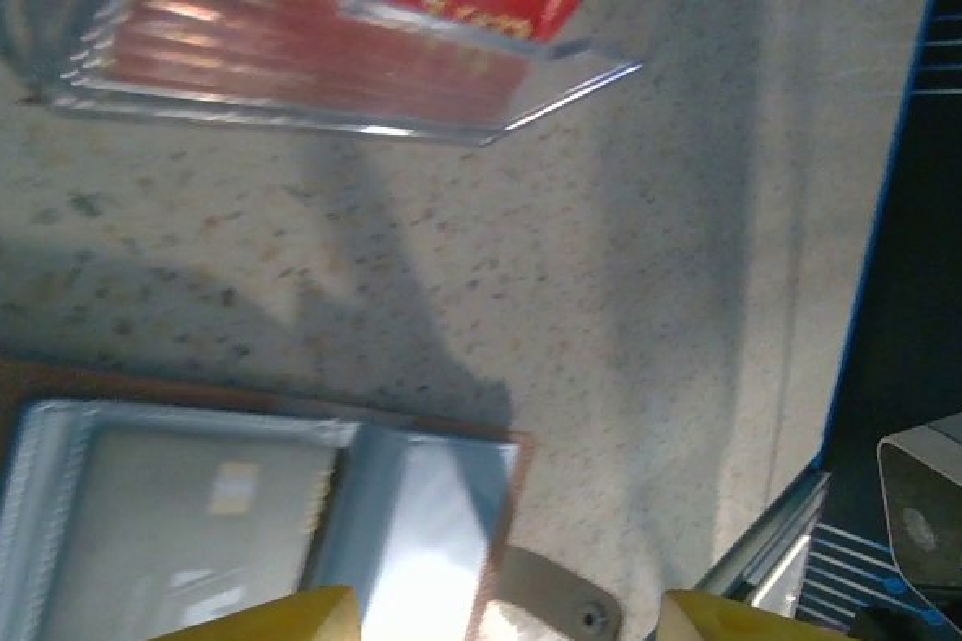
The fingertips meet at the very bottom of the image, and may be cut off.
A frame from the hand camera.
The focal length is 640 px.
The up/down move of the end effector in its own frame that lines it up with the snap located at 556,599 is 8.9 centimeters down.
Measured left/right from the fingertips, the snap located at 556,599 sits 1.7 centimeters to the right.
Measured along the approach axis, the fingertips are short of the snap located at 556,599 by 9.2 centimeters.
